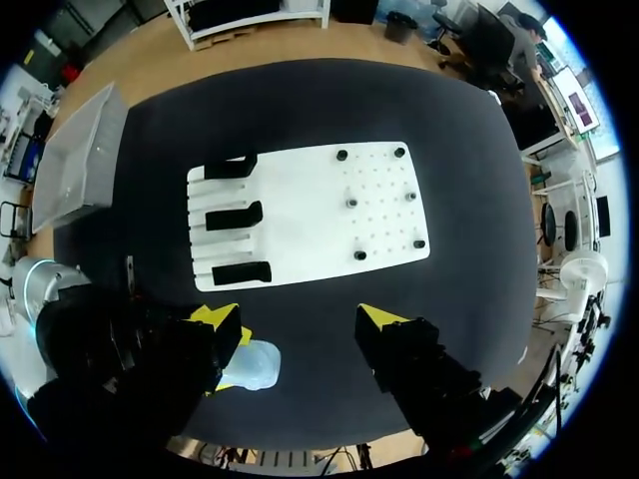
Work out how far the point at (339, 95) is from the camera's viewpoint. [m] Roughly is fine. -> Looks like 0.26 m.
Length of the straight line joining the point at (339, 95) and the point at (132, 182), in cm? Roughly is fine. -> Straight line: 34 cm.
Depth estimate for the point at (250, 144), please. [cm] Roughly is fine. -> Estimated at 25 cm.
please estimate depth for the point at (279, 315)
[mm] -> Maybe 234 mm.
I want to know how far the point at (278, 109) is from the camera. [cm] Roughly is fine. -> It's about 25 cm away.
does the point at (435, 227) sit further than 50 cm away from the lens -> no
